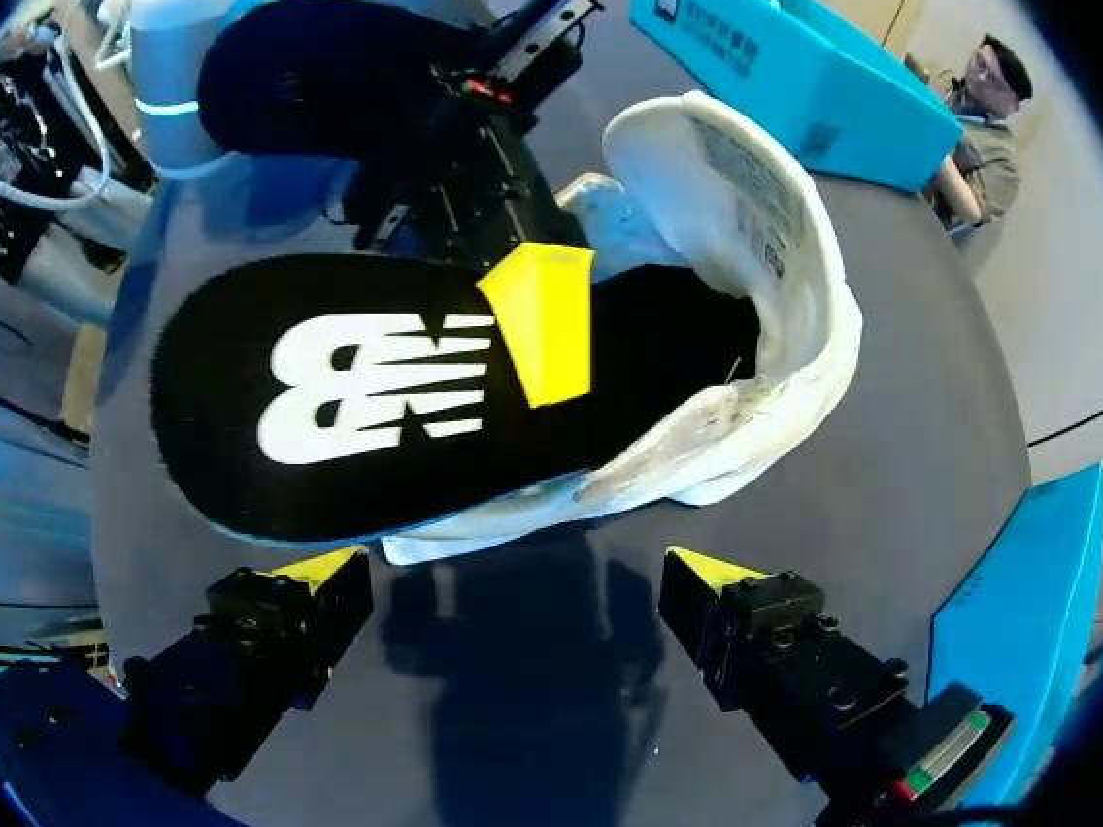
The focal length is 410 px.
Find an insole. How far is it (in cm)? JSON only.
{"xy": [336, 393], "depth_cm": 6.9}
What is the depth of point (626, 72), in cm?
31.3
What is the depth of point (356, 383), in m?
0.07
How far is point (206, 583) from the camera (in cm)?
17.9
